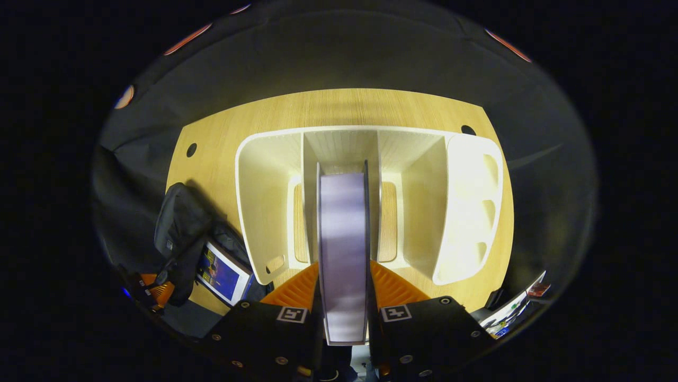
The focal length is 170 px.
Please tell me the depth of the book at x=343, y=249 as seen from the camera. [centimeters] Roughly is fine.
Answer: 11 centimeters
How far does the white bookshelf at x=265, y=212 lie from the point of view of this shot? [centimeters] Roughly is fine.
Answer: 25 centimeters
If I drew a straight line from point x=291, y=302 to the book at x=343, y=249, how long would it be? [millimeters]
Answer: 52 millimeters
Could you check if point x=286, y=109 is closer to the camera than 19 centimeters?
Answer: no
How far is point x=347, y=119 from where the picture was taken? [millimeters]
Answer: 352 millimeters
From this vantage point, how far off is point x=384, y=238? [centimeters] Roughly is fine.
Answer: 32 centimeters
